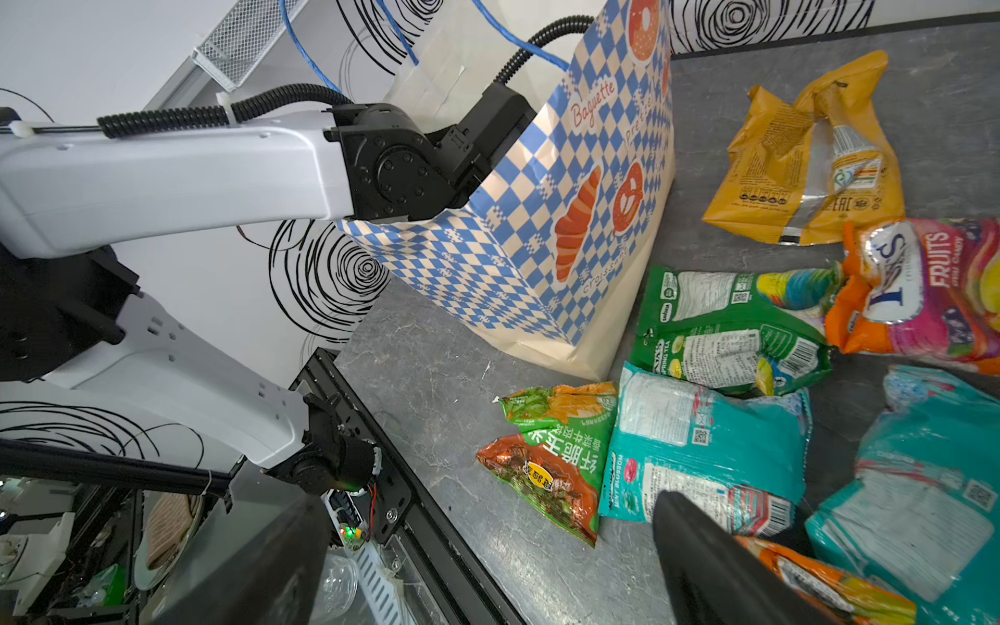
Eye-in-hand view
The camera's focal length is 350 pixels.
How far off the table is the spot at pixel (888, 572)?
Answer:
1.1 inches
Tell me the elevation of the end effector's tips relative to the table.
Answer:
11.2 inches
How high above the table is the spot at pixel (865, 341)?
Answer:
1.6 inches
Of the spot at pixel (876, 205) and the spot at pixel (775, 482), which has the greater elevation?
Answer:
the spot at pixel (775, 482)
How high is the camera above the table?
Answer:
14.7 inches
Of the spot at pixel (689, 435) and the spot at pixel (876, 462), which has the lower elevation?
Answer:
the spot at pixel (876, 462)
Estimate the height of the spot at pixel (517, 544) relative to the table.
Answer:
0.0 inches
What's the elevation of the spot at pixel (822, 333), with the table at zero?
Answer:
1.7 inches
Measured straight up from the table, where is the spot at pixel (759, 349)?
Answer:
1.8 inches
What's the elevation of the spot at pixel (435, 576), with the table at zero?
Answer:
0.0 inches
